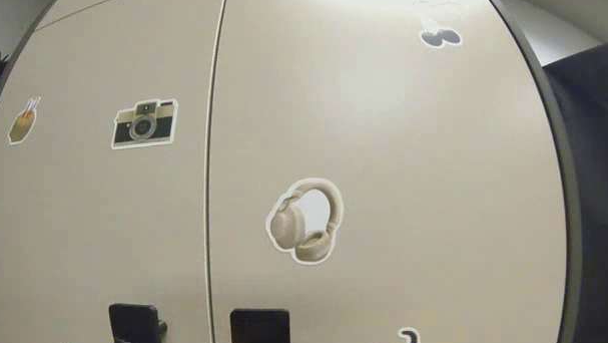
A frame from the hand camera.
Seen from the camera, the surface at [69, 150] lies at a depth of 19.3 cm.
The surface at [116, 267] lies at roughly 16.9 cm from the camera.
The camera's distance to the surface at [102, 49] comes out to 22.2 cm.
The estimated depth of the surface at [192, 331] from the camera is 15.8 cm.
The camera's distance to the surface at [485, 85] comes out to 20.8 cm.
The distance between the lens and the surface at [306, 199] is 18.2 cm.
